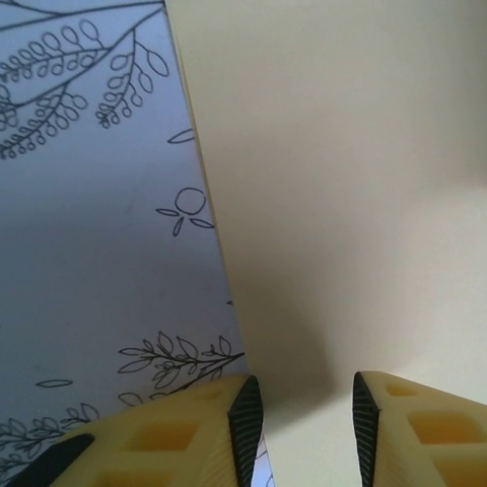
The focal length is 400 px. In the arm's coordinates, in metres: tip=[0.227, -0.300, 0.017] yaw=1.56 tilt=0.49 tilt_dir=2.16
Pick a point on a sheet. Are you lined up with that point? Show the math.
Sheet: at (374, 183)
Where the gripper would land: (297, 380)
Offset right in the picture ≈ 0.020 m
Offset up in the picture ≈ 0.048 m
Picture right, in the arm's axes = (cos(yaw), sin(yaw)) = (cos(1.56), sin(1.56)) = (0.011, 1.000)
Picture up, in the arm's axes = (-sin(yaw), cos(yaw)) = (-1.000, 0.011)
Move = offset right × picture right + offset up × picture up = 0.020 × (0.011, 1.000) + 0.048 × (-1.000, 0.011) = (-0.048, 0.021) m
Target = tip + move = (0.227, -0.300) + (-0.048, 0.021) = (0.179, -0.279) m
Length of the move = √((-0.048)² + 0.021²) = 0.052 m
Lined up (within 0.02 m)? 0.052 ≥ 0.02, so no
